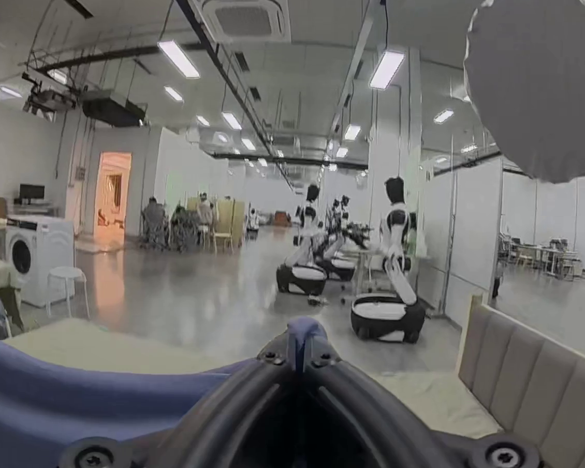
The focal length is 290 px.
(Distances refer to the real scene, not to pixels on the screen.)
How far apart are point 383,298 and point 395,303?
136 mm

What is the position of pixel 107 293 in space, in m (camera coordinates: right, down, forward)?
(-2.336, 0.784, 3.225)

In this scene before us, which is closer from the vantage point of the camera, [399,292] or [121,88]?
[399,292]

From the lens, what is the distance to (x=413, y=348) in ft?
8.30

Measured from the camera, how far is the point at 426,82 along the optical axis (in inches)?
258.27

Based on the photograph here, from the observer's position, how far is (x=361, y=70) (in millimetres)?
6679

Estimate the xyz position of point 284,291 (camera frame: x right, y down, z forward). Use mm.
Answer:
(-113, 850, 4328)

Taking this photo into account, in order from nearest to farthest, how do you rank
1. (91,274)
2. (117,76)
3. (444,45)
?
(91,274), (444,45), (117,76)

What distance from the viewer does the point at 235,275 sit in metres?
5.22

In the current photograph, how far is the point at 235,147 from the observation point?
8.98 meters

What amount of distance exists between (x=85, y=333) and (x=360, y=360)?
6.668ft

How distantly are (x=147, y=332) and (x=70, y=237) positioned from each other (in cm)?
138.1

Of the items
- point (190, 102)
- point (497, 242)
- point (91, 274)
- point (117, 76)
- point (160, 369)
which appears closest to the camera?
point (160, 369)

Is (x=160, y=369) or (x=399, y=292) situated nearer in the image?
(x=160, y=369)

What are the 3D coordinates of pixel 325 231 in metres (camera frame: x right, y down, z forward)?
(0.470, -0.032, 4.198)

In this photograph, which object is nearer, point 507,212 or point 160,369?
point 160,369

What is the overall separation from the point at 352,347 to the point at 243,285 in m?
2.44

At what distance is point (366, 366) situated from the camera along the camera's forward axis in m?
2.20

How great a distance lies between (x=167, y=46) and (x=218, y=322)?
13.003 ft

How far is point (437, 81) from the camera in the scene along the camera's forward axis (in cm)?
653.3

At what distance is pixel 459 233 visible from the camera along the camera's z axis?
3.12 metres

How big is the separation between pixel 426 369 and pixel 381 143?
534.1 cm

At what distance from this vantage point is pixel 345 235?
2683 mm
